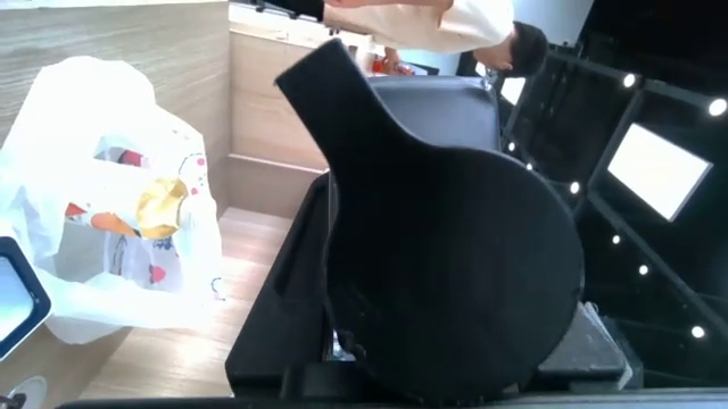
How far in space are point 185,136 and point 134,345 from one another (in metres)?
0.335

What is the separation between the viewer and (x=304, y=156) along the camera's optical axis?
84.4 centimetres

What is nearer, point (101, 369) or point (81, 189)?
point (81, 189)

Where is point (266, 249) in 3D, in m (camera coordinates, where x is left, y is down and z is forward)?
(0.202, 0.097, 0.774)

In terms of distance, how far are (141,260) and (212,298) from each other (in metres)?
0.109

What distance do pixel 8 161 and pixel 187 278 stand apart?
23.6 cm

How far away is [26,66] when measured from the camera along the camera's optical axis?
31.8 centimetres

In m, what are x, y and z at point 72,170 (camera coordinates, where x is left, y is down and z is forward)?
(0.268, -0.030, 0.338)

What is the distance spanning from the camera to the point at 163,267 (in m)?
0.502

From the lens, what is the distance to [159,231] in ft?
1.223

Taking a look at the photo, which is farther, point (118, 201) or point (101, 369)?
point (101, 369)

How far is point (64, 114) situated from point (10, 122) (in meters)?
0.038

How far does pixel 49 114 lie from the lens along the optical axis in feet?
1.081

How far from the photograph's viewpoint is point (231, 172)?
0.843m

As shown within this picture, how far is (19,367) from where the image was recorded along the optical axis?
381 millimetres

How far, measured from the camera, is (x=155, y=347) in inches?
21.36

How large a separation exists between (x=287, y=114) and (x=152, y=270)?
0.436 metres

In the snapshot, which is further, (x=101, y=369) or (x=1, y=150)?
(x=101, y=369)

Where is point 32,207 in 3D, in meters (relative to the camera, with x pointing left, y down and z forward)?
(0.299, 0.004, 0.331)

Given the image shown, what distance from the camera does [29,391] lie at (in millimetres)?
399
